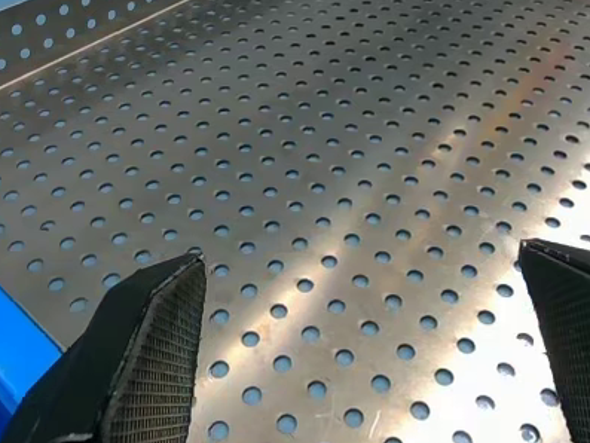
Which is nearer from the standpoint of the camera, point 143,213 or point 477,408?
point 477,408

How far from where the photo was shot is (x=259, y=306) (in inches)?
8.71

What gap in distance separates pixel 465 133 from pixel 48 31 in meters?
0.244

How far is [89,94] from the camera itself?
321mm

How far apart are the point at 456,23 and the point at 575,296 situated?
318mm

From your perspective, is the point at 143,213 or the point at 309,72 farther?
the point at 309,72

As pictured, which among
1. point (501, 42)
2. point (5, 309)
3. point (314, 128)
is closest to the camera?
point (5, 309)

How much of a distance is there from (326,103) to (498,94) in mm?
96

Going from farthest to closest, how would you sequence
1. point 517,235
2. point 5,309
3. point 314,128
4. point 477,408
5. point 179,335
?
1. point 314,128
2. point 517,235
3. point 477,408
4. point 5,309
5. point 179,335

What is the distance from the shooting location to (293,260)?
0.775 ft

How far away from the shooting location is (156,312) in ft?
0.268

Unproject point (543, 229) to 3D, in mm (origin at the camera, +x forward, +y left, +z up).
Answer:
(243, -104, -3)

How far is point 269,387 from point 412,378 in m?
0.048

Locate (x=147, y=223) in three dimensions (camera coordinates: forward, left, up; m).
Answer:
(0.253, 0.063, -0.001)

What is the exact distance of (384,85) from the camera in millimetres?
320

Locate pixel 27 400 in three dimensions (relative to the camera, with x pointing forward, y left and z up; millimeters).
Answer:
(68, 30, -20)

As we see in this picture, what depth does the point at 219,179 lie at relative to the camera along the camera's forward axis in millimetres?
271

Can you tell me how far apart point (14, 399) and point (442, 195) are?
0.189 m

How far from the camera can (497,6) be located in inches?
14.96

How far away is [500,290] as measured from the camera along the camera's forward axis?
22.4 cm

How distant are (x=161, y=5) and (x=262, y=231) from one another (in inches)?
8.51

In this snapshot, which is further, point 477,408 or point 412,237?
point 412,237

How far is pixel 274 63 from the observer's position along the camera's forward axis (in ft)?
1.111
